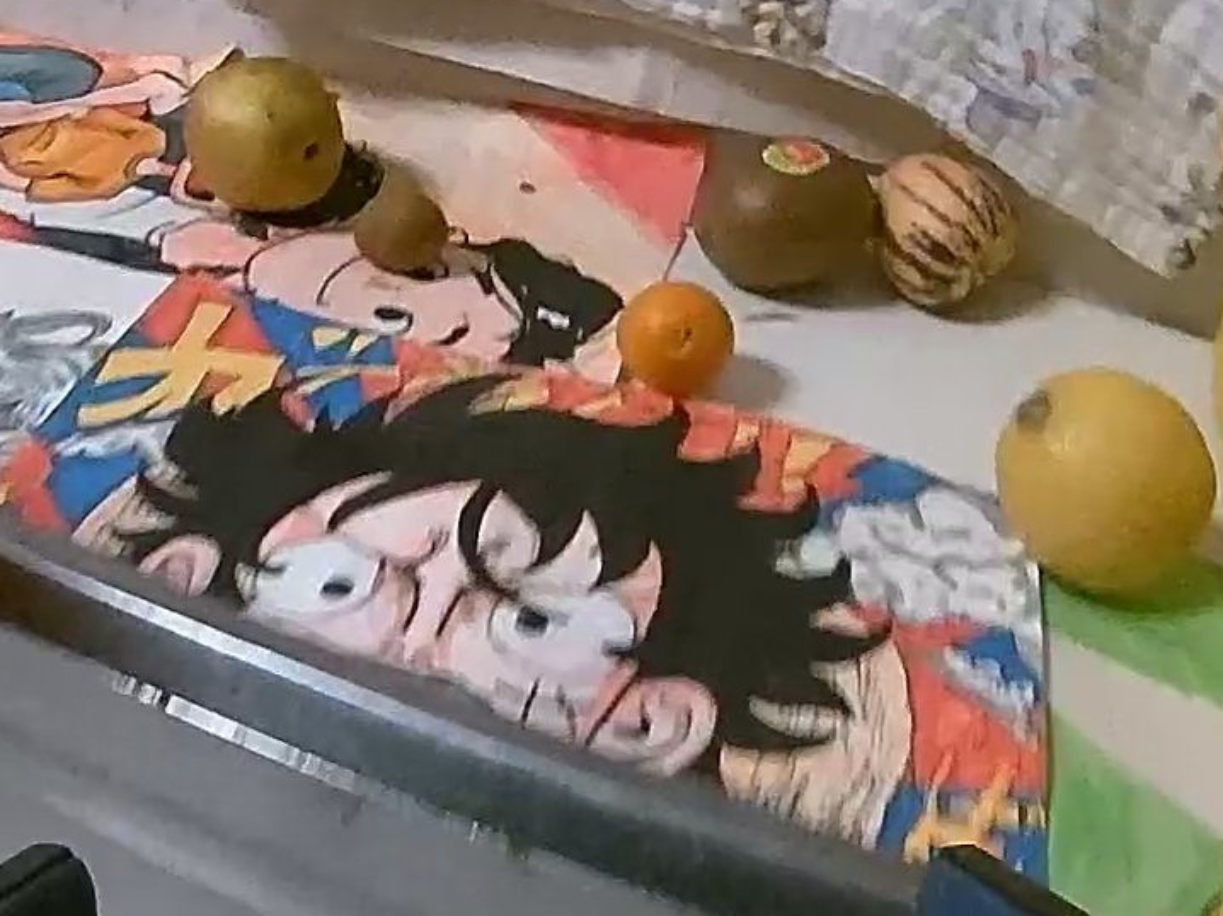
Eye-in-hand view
Prompt: If the gripper is at the image centre, which way, left or right, must it move in the image to get away from the striped melon-like fruit at (949,225)?
Response: left

Prompt: If this picture were projected onto a screen, which side would the yellow round fruit at (1101,463) be on for the audience in front: left or right?
Response: right

Prompt: After a horizontal flip of this frame, like a selfie preview, where would the yellow round fruit at (1101,463) appear: right or left?
Response: left

Prompt: To drag the striped melon-like fruit at (949,225) toward the middle of the image, which side of it do you hold, left or right?
Response: left

